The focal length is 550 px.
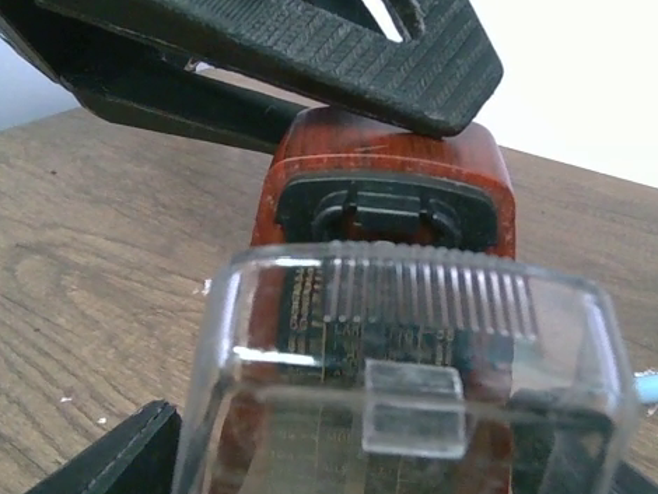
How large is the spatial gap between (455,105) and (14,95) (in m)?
0.683

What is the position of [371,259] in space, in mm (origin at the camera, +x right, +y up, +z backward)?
(5, -1, -66)

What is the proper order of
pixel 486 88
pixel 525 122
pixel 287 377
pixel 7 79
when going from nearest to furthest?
pixel 287 377, pixel 486 88, pixel 525 122, pixel 7 79

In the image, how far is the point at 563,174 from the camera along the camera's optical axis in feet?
1.798

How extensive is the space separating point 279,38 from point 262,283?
0.036 meters

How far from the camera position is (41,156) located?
0.520 m

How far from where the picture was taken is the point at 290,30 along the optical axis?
77 mm

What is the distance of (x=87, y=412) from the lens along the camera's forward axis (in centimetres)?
28.0

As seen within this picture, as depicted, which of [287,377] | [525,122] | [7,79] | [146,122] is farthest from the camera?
[7,79]

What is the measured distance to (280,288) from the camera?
0.208ft

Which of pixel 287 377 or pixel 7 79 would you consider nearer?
pixel 287 377

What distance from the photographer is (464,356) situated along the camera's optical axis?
6.0cm

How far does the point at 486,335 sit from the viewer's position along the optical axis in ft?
0.200

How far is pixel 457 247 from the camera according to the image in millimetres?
79

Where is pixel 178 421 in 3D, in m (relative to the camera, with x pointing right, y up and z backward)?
(-0.023, -0.026, -0.083)

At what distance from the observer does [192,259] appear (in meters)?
0.394

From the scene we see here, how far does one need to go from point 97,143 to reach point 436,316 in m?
0.559

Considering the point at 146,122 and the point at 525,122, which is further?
the point at 525,122

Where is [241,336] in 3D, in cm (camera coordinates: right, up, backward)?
(-1.0, -1.0, -6.1)

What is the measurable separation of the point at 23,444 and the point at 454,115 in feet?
0.884

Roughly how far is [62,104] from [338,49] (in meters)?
0.706

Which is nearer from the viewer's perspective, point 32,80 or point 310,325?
point 310,325
